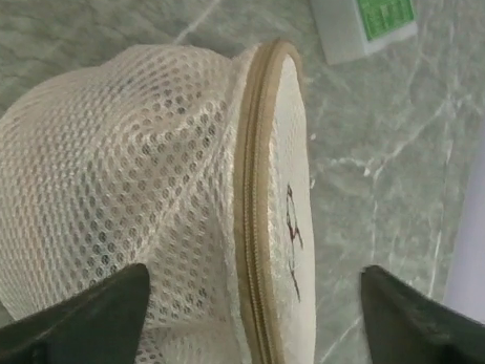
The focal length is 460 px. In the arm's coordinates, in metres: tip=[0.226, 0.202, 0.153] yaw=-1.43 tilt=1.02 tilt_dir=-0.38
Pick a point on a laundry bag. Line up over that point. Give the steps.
Laundry bag: pixel (144, 169)
Spot straight below the gripper: (254, 274)
Error right in the picture ≈ -0.024 m
Error up in the picture ≈ 0.035 m
Picture right, in the arm's axes = (cos(yaw), sin(yaw)) = (cos(-1.43), sin(-1.43)) = (0.140, -0.990)
Picture up, in the arm's axes = (-sin(yaw), cos(yaw)) = (0.990, 0.140)
Move = error right · picture right + error up · picture up = -0.024 · (0.140, -0.990) + 0.035 · (0.990, 0.140) = (0.031, 0.029) m
New position = tip + move = (0.226, 0.202) + (0.031, 0.029) = (0.257, 0.231) m
Length of the move = √(0.031² + 0.029²) = 0.042 m
Lined up before moving (within 0.02 m)? 0.042 ≥ 0.02, so no
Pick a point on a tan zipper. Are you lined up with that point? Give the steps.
Tan zipper: pixel (265, 71)
Spot straight below the gripper: (254, 274)
Error right in the picture ≈ 0.011 m
Error up in the picture ≈ 0.069 m
Picture right, in the arm's axes = (cos(yaw), sin(yaw)) = (cos(-1.43), sin(-1.43)) = (0.140, -0.990)
Picture up, in the arm's axes = (-sin(yaw), cos(yaw)) = (0.990, 0.140)
Move = error right · picture right + error up · picture up = 0.011 · (0.140, -0.990) + 0.069 · (0.990, 0.140) = (0.070, -0.001) m
New position = tip + move = (0.226, 0.202) + (0.070, -0.001) = (0.296, 0.201) m
Length of the move = √(0.070² + (-0.001)²) = 0.070 m
Lined up (within 0.02 m)? 0.070 ≥ 0.02, so no
